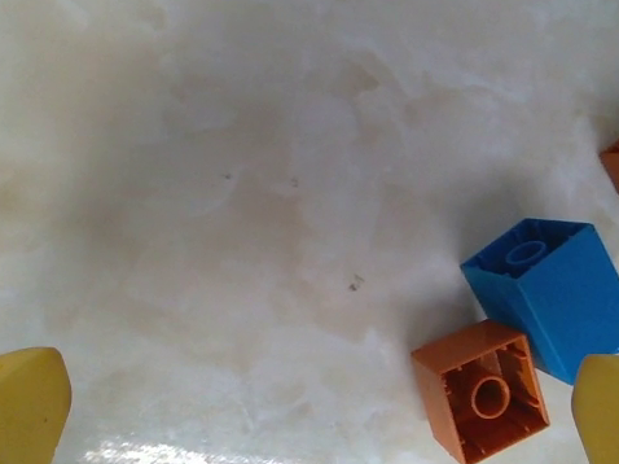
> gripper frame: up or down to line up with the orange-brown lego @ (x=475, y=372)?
down
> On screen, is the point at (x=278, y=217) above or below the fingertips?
Above
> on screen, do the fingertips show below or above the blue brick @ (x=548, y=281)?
Below
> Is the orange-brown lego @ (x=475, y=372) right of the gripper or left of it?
right
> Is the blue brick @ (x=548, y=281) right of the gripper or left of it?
right
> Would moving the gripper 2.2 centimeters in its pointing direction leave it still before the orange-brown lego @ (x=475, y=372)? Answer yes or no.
Yes
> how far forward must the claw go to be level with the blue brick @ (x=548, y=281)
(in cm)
5.3
